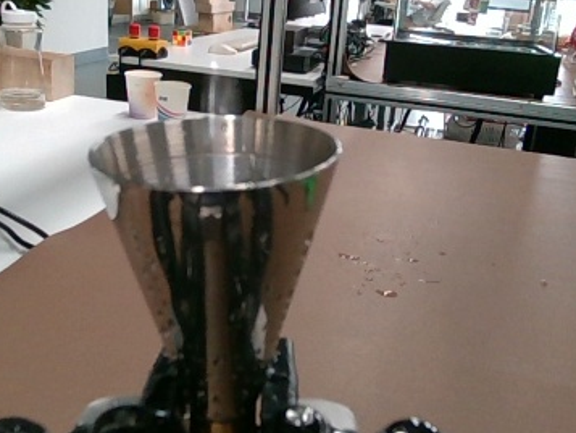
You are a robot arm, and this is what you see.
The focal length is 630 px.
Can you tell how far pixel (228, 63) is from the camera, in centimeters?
197.0 cm

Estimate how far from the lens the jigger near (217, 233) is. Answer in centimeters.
10.4 cm

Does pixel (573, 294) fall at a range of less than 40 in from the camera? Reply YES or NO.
YES

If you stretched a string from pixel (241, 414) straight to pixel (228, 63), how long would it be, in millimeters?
1924 mm

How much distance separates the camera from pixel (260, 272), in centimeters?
11.1 cm

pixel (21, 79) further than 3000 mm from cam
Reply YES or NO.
NO

